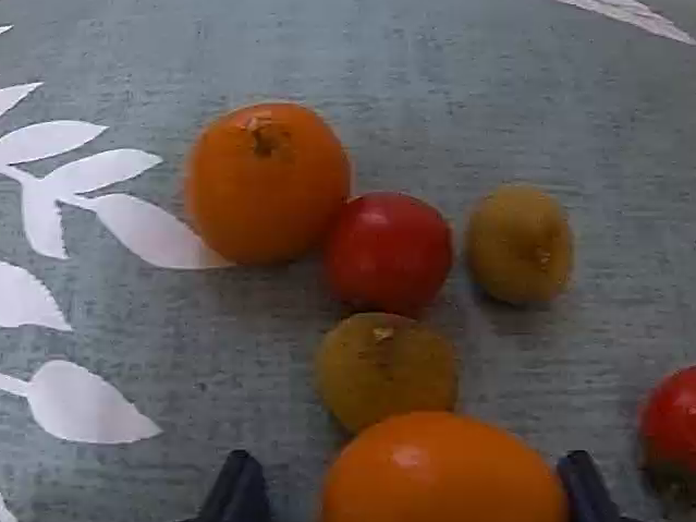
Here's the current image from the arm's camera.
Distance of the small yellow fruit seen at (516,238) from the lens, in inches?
It's 6.0 inches away.

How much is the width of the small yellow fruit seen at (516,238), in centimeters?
I'd say 2.5 centimeters.

